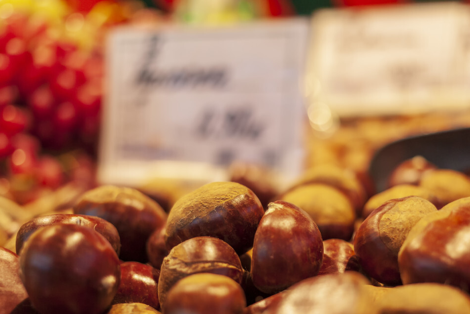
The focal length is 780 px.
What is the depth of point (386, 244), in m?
0.23
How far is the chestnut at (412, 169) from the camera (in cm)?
33.9
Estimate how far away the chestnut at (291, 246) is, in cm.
21.5
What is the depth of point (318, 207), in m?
0.29
